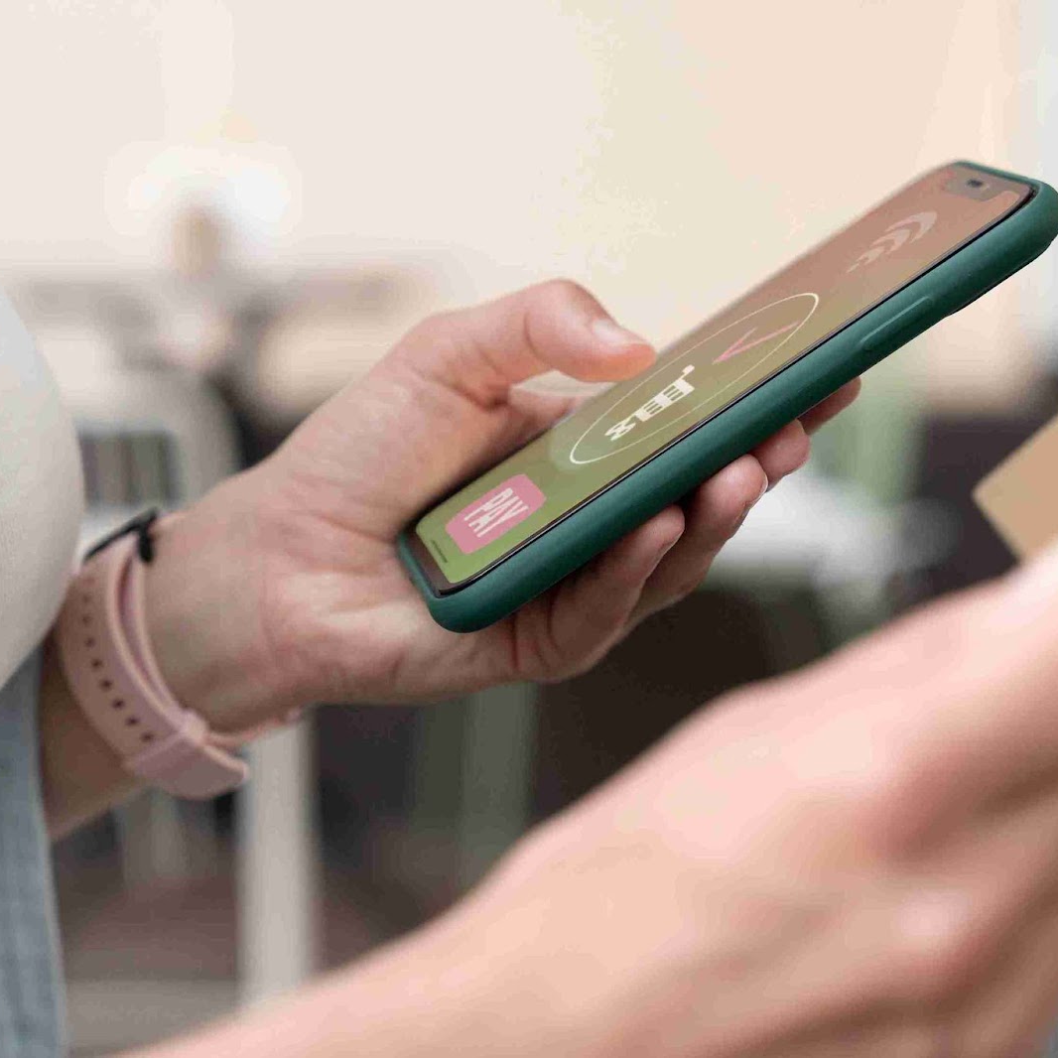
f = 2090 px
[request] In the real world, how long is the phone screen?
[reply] About 14.8 centimetres.
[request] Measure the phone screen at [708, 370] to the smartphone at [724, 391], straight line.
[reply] About 1.6 centimetres.
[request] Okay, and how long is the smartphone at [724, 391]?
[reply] About 15.2 centimetres.
